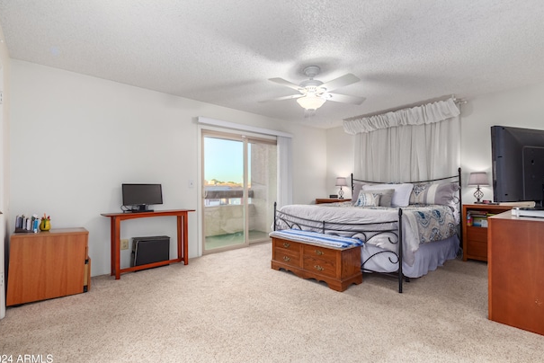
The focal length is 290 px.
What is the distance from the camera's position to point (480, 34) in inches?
99.2

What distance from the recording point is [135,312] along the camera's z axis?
2421 millimetres

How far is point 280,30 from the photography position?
8.12 feet

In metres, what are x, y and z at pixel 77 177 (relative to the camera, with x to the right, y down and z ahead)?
(-2.25, -0.05, 3.40)

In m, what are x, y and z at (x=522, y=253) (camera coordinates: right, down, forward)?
(1.80, 0.52, 2.05)

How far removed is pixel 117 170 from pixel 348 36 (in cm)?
308

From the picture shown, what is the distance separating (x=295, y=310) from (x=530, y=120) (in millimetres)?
3918

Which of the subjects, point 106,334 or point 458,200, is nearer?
point 106,334

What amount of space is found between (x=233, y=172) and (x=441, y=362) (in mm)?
3857

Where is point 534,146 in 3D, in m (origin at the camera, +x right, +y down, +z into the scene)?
(1.83, -0.25, 2.00)

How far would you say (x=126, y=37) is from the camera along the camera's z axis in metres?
2.62

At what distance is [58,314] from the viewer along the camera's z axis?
2.41m

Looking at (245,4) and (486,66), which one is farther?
(486,66)

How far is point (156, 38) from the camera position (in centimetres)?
263

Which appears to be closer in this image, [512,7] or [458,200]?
[512,7]

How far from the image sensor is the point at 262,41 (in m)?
2.68

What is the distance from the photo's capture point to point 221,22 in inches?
93.8

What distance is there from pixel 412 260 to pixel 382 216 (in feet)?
1.65

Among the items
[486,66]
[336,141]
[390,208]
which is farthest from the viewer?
[336,141]

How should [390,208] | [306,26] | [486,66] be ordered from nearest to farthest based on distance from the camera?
[306,26] < [486,66] < [390,208]

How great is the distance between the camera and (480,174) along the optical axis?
12.9 ft

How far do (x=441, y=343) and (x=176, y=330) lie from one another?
1.81 m

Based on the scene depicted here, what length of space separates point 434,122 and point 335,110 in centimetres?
155
